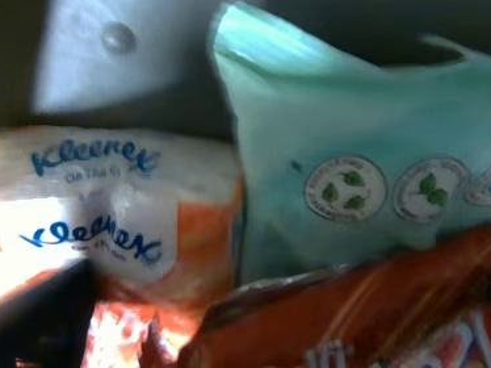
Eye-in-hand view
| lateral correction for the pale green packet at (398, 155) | Right by 2 centimetres |
